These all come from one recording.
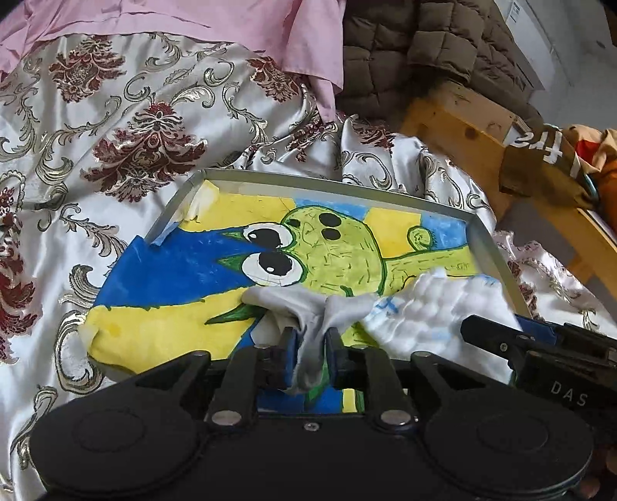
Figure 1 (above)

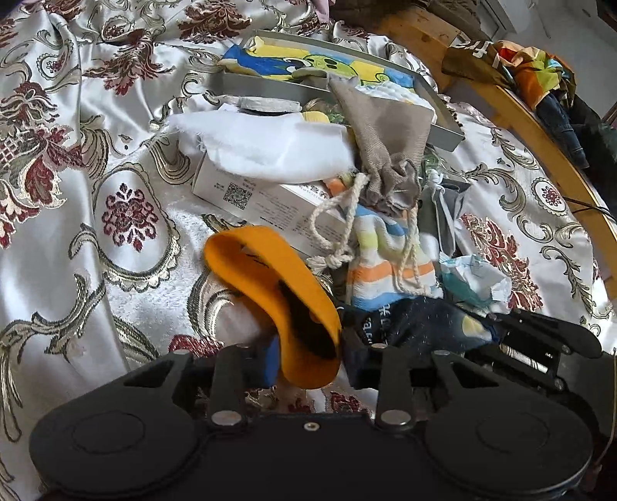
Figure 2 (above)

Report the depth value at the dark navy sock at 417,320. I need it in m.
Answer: ~0.164 meters
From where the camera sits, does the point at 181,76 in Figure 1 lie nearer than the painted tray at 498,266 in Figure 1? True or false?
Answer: False
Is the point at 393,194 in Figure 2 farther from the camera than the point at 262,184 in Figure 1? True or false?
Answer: False
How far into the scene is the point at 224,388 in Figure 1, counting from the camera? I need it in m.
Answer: ~0.071 meters
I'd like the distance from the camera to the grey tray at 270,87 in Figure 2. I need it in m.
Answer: ~0.301 meters
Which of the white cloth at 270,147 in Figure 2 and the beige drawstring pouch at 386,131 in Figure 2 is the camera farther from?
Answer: The beige drawstring pouch
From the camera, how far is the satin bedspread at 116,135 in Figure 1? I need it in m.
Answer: ~0.266 meters
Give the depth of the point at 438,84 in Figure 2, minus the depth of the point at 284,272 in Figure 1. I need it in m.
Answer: 0.314 meters
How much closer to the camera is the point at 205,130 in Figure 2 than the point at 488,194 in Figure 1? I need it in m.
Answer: 0.258 meters
